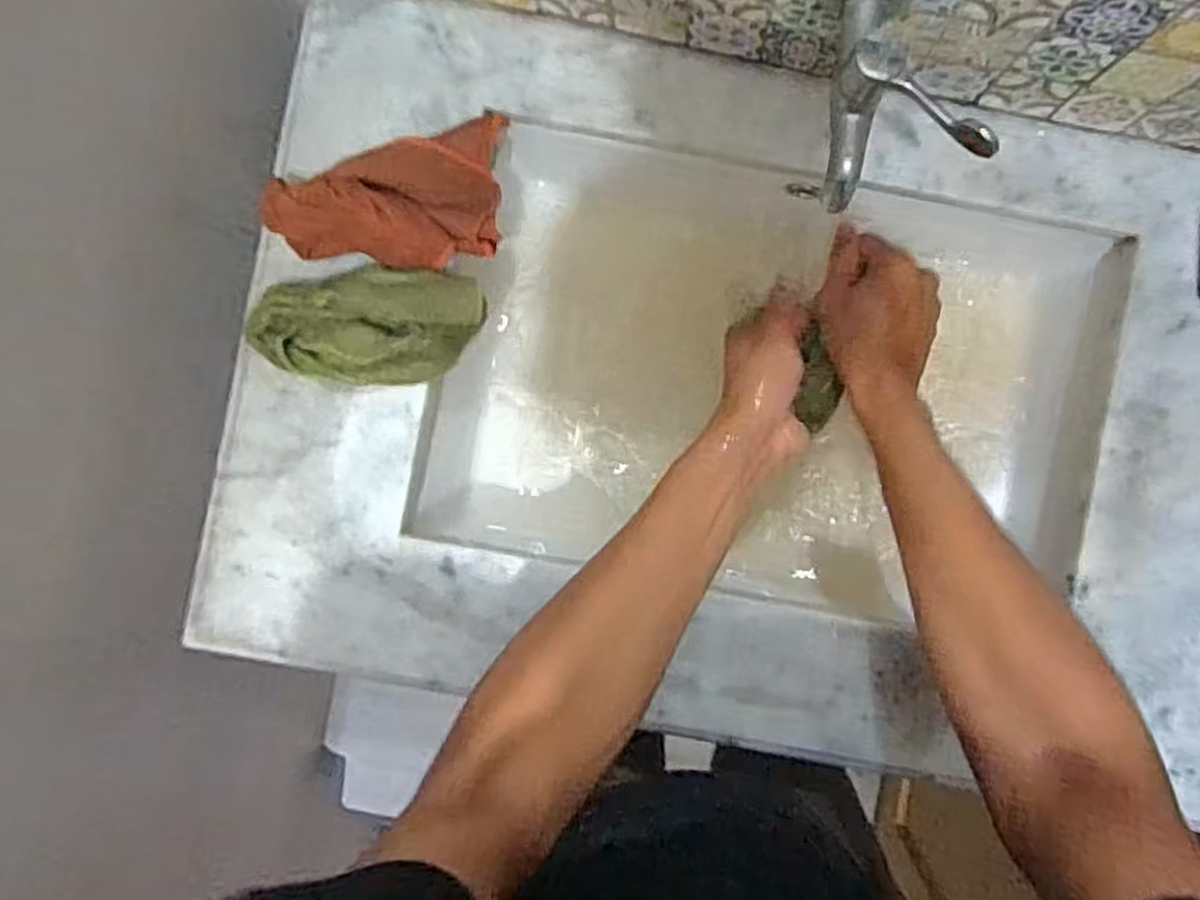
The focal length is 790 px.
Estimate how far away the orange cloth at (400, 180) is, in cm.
49.8
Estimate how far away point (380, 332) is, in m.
0.480
